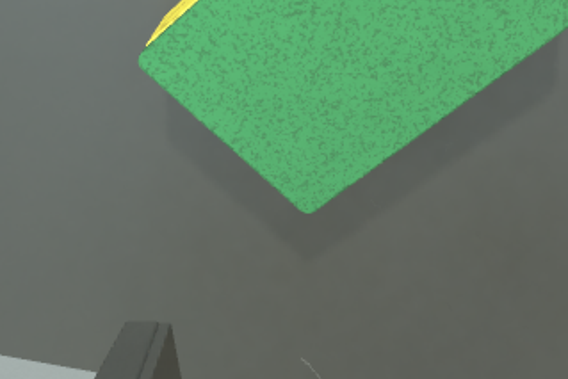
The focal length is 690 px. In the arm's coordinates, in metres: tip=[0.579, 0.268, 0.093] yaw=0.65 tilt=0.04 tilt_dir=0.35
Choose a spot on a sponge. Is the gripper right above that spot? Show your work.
Sponge: pixel (373, 2)
Spot straight below the gripper: (363, 155)
Gap right in the picture ≈ 0.003 m
Gap up in the picture ≈ 0.060 m
Picture right, in the arm's axes = (cos(yaw), sin(yaw)) = (cos(0.65), sin(0.65)) = (0.796, 0.605)
Picture up, in the arm's axes = (-sin(yaw), cos(yaw)) = (-0.605, 0.796)
Move = gap right × picture right + gap up × picture up = 0.003 × (0.796, 0.605) + 0.060 × (-0.605, 0.796) = (-0.034, 0.050) m
New position = tip + move = (0.579, 0.268) + (-0.034, 0.050) = (0.545, 0.318) m
Distance to move = √((-0.034)² + 0.050²) = 0.060 m
Lined up (within 0.02 m)? 0.060 ≥ 0.02, so no
